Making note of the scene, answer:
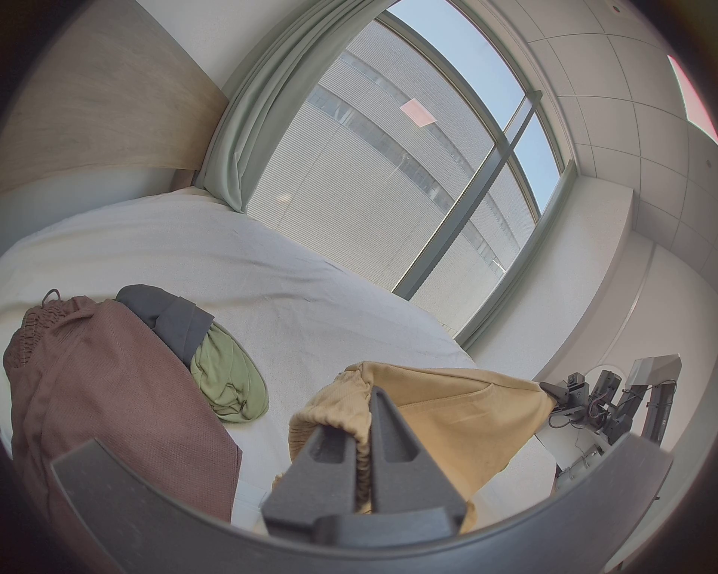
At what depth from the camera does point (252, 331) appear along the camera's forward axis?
1.118 feet

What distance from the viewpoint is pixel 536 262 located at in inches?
63.44

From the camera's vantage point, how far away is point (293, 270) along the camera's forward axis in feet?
2.30

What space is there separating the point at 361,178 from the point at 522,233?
1.87 m

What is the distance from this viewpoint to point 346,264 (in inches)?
54.88

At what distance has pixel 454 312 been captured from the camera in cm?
188.7

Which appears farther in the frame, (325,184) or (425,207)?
(425,207)

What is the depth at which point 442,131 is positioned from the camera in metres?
1.11

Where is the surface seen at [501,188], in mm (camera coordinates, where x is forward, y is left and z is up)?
(1368, -1277, 891)

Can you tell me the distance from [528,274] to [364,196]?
189.2cm

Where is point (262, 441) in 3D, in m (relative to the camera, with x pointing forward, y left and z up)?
(0.193, 0.125, -0.201)

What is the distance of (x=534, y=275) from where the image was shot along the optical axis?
5.236 feet

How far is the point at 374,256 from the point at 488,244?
3.727ft

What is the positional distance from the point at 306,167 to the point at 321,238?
45.5cm

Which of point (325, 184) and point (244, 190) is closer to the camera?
point (244, 190)

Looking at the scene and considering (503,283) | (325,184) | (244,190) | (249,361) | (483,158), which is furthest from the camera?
(503,283)

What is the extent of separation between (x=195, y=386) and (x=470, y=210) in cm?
172.8

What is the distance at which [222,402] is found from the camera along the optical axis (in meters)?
0.19

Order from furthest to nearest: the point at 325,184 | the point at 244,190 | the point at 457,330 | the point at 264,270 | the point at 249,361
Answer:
the point at 457,330 → the point at 325,184 → the point at 244,190 → the point at 264,270 → the point at 249,361

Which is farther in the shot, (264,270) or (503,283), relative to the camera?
(503,283)

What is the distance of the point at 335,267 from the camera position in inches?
43.08

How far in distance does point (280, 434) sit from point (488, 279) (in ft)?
7.26

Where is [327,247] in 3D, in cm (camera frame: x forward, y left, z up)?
(128.8, 21.5, 26.9)
